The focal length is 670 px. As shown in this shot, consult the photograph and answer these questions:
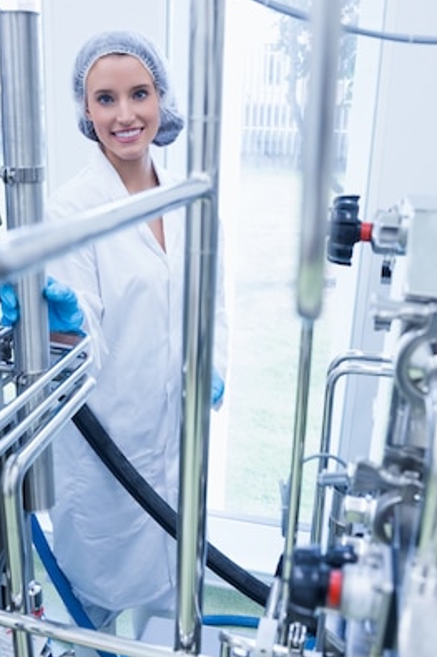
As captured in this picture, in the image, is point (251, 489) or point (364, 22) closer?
point (364, 22)

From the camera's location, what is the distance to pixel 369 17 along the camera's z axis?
1565mm

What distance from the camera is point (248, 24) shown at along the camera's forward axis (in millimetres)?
1688

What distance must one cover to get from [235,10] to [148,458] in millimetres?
1111

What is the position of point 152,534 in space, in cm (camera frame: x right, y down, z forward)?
(-15, 46, 147)

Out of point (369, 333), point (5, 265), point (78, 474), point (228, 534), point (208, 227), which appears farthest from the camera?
point (228, 534)

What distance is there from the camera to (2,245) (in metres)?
0.33

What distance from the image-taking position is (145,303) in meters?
1.42

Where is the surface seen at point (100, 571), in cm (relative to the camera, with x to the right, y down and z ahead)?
(-26, 54, 147)

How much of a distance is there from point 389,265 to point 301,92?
2.56ft

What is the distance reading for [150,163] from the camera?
1.53 m

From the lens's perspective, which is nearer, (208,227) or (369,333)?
(208,227)

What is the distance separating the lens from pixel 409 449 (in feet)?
1.88

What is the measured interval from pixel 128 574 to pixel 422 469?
1.06 meters

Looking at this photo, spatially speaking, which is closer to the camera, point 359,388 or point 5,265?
point 5,265

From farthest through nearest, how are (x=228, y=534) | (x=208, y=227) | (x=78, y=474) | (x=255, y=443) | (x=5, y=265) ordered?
(x=255, y=443)
(x=228, y=534)
(x=78, y=474)
(x=208, y=227)
(x=5, y=265)

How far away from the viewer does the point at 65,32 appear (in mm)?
1676

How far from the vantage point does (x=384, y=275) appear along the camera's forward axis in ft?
3.47

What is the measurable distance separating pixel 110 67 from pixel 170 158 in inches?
18.4

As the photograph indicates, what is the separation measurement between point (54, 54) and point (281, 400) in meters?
1.86

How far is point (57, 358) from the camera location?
102cm

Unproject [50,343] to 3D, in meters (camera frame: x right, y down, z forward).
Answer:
(-0.26, 0.02, 1.02)

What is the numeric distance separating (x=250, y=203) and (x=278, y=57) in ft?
1.31
